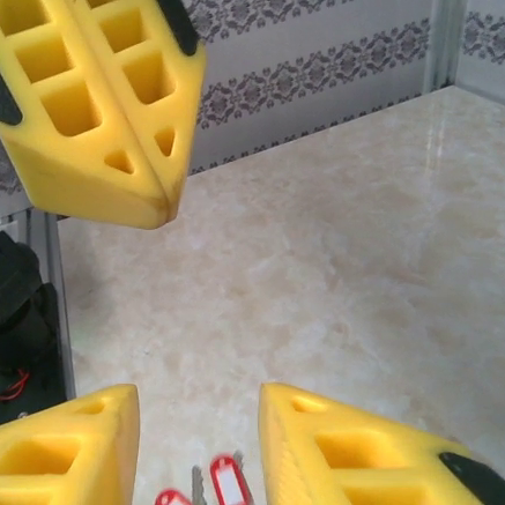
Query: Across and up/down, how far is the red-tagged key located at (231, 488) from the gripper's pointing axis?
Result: right by 2.7 centimetres, then down by 25.4 centimetres
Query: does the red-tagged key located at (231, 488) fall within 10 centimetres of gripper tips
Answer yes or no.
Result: no
